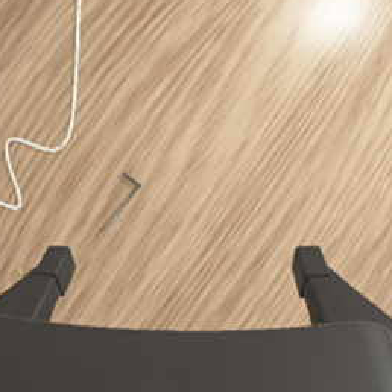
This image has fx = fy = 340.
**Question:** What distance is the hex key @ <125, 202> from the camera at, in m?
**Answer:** About 0.349 metres

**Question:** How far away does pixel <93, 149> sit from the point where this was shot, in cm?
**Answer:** About 33.8 centimetres

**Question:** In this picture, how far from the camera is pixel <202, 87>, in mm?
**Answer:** About 355 millimetres

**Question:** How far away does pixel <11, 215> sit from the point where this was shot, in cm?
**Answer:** About 32.6 centimetres

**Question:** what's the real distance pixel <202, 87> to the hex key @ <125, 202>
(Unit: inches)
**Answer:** About 5.9 inches

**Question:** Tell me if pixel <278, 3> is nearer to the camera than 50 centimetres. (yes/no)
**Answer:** Yes

